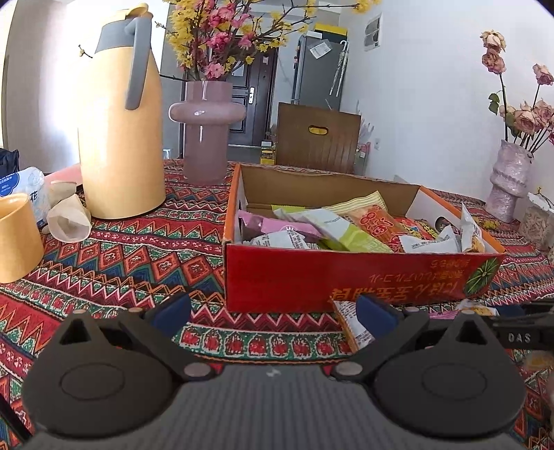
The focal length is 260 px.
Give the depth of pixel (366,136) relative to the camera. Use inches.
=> 79.2 in.
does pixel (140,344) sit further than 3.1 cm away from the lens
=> Yes
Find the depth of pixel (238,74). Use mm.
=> About 3961 mm from the camera.
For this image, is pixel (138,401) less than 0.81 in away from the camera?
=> No
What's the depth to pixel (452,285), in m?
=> I'd say 0.222 m.
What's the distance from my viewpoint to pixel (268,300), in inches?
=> It's roughly 8.1 in from the lens.
